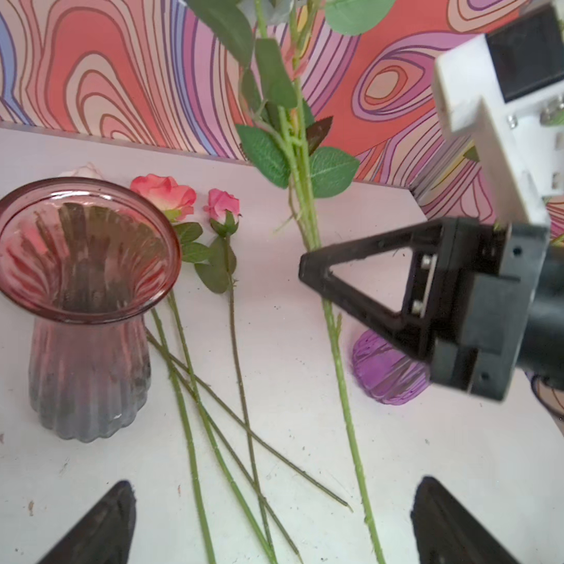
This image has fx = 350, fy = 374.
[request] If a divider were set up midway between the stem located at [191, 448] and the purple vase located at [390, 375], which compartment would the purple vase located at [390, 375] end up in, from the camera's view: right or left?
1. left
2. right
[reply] 2
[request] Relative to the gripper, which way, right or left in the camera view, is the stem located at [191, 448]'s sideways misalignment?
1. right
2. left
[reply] 2
